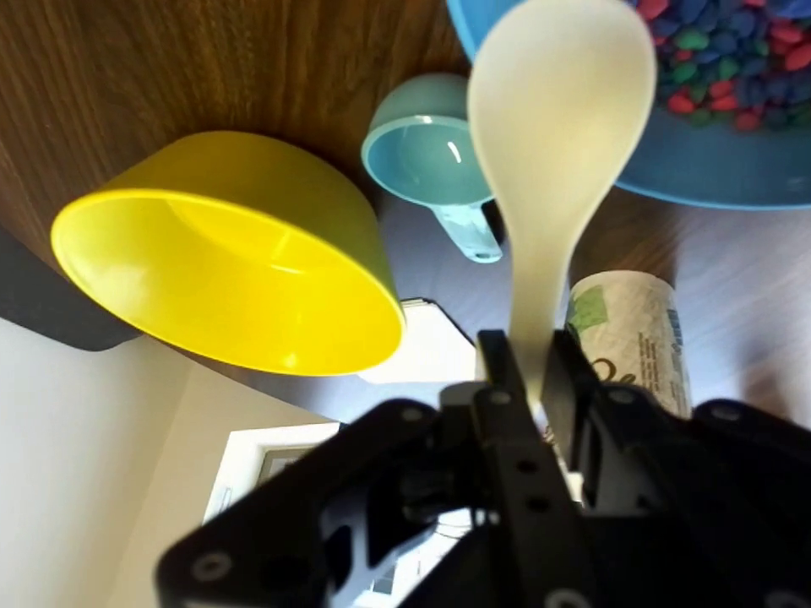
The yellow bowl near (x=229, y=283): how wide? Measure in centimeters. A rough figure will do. 14
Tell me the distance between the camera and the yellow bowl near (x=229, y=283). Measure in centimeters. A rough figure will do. 39
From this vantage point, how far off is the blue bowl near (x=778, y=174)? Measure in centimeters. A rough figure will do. 19
